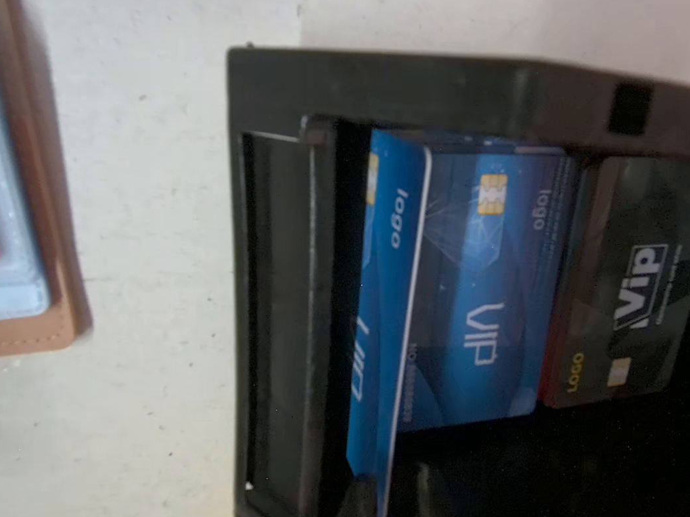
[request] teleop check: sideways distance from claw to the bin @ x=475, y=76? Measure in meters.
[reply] 0.012 m to the right.
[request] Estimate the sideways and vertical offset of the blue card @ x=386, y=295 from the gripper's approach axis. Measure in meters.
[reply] 0.002 m to the left, then 0.035 m up.
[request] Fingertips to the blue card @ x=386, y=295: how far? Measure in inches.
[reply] 1.6 in.
